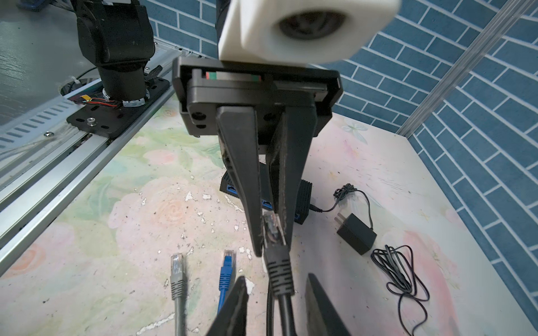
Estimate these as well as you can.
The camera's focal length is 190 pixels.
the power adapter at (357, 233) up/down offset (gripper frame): down by 11.9 cm
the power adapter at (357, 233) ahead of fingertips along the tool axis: 16.2 cm
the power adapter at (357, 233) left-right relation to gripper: right
